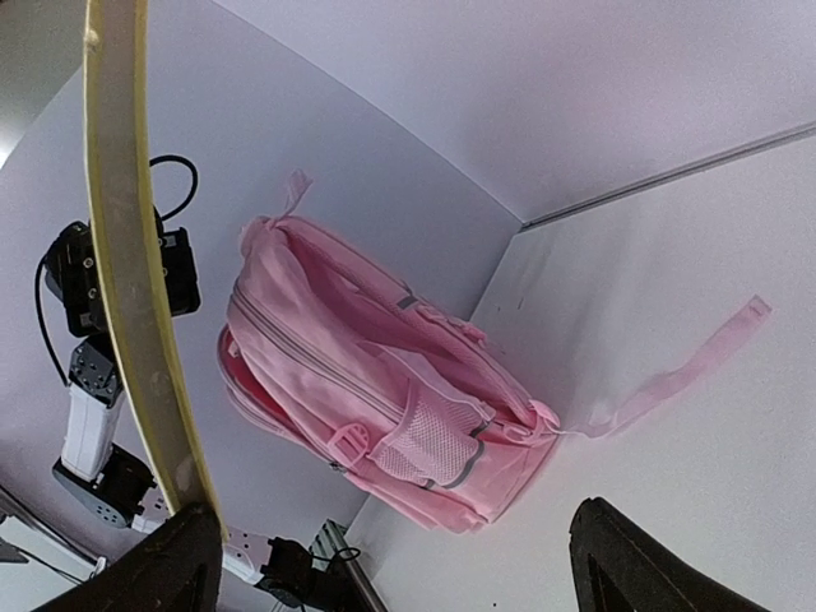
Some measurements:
12 cm wide hole, the bag at <344, 364> pass or not
No
please estimate depth for the bag at <344, 364>
38.4 cm
